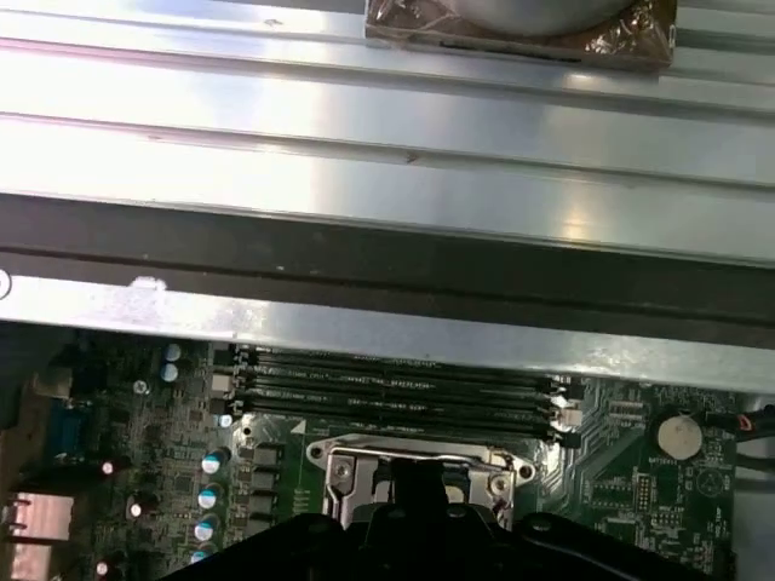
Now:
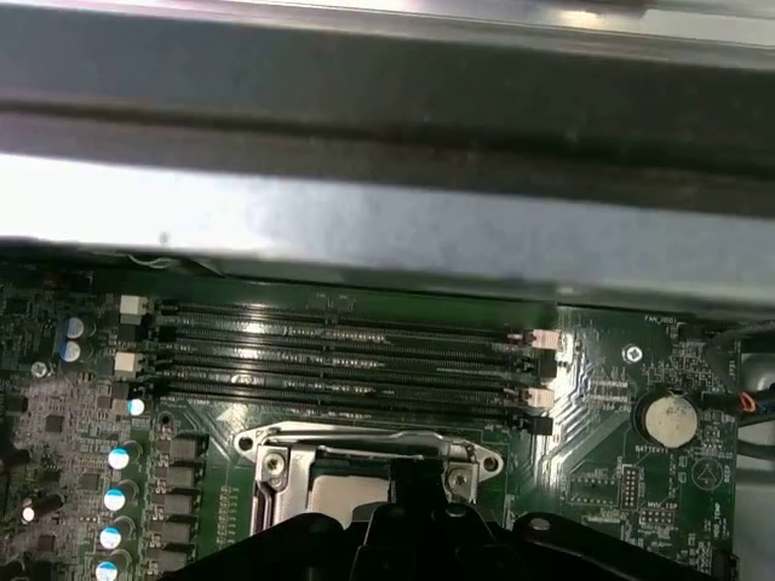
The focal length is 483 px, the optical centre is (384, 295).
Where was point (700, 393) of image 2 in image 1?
[705, 413]
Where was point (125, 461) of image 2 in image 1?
[216, 467]
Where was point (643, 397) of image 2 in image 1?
[656, 416]
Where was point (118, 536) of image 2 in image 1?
[210, 530]
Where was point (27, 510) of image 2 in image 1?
[134, 507]
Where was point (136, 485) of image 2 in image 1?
[221, 487]
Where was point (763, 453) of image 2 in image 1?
[758, 465]
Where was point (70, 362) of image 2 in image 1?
[169, 381]
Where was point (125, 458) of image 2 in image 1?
[216, 464]
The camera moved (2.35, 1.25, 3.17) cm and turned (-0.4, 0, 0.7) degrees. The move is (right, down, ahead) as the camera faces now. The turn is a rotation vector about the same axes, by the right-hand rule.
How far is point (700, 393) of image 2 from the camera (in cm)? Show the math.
Match in image 1: (705, 413)
Lens distortion: small
With the camera's turn undone = (705, 413) rotated by (0.4, 0, -0.7) degrees = (706, 406)
Parallax in y = 406 - 393 = 13 px
Pixels from centre = 406 - 295 = 111 px
Depth = (focal length * move down - pixels from centre * move ahead) / parallax = (483 * 1.25 - 111 * 3.17) / 13 = (603.75 - 351.87) / 13 = 251.88 / 13 = 19.4 cm
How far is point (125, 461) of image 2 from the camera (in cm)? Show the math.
Match in image 1: (216, 467)
Lens distortion: small
With the camera's turn undone = (216, 467) rotated by (0.4, 0, -0.7) degrees = (219, 465)
Parallax in x = 219 - 125 = 94 px
Pixels from centre = 219 - 384 = -165 px
Depth = (focal length * move right - pixels from centre * move ahead) / parallax = (483 * 2.35 - (-165) * 3.17) / 94 = (1135.05 - (-523.05)) / 94 = 1658.1 / 94 = 17.6 cm
